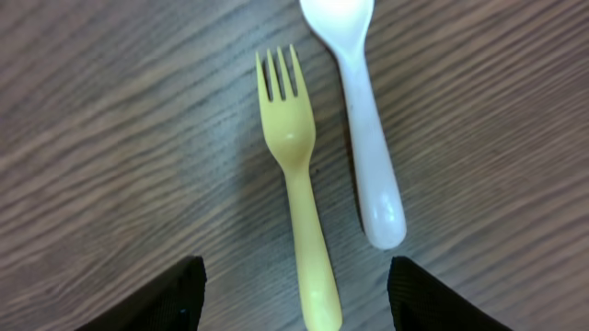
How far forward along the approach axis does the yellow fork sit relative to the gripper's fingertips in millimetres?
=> That'd be 73 millimeters.
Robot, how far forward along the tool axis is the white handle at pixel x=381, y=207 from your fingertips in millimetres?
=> About 57 millimeters along the axis.
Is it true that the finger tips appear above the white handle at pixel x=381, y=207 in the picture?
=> No.
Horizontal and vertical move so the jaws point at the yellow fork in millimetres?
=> Shift 3 millimeters left and 32 millimeters up.
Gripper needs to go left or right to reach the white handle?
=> Pretty sure it's right.
